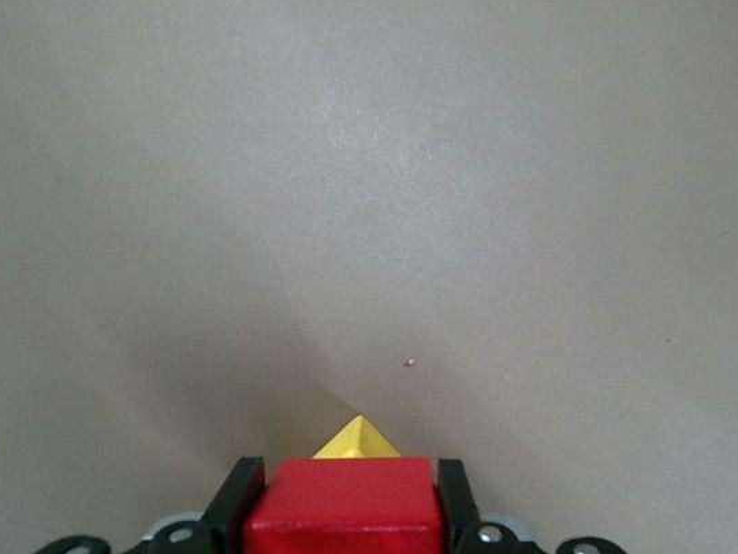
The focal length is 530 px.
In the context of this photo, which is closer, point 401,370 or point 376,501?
point 376,501

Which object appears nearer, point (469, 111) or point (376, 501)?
point (376, 501)

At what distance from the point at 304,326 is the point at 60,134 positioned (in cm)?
13.6

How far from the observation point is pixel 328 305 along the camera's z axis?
0.762 feet

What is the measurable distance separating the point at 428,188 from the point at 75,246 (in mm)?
157

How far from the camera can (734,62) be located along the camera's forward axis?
8.91 inches

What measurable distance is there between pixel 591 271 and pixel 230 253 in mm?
158

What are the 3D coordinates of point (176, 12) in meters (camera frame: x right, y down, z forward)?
(-0.084, -0.116, 0.235)

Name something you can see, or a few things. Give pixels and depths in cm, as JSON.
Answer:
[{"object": "small deep red matte cube", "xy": [339, 528], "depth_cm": 12.3}, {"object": "small bright yellow matte cube", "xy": [354, 439], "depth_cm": 21.1}]

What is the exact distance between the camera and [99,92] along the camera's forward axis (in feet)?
0.773

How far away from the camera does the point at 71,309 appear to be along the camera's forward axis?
23.6 centimetres

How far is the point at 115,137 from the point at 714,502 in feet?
1.013

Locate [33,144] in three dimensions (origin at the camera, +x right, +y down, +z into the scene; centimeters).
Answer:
(-14.8, -5.8, 23.6)

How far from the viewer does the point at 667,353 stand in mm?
227

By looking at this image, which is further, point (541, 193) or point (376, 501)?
point (541, 193)

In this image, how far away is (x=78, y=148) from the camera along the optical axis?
23.6 centimetres

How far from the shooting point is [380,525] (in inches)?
4.85

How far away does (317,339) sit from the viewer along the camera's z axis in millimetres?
232
